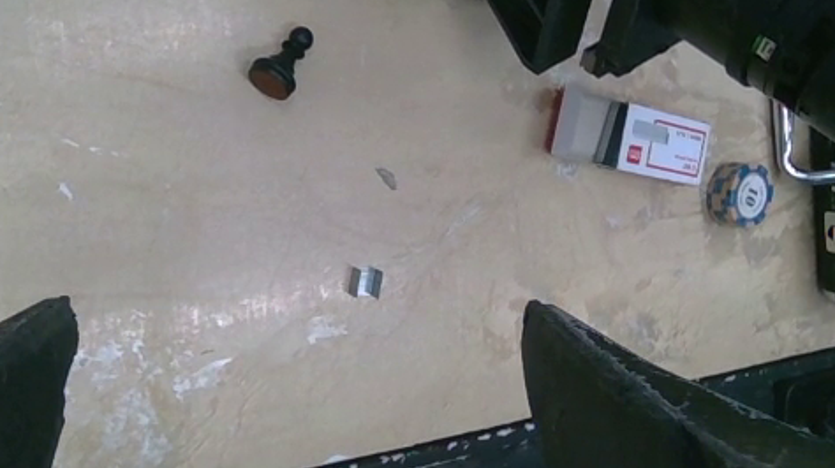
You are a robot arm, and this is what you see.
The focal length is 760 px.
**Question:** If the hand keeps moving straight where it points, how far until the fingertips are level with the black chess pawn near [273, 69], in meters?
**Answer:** 0.167 m

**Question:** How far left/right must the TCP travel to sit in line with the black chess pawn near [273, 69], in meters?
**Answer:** 0.019 m left

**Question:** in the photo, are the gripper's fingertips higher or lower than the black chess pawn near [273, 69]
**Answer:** lower

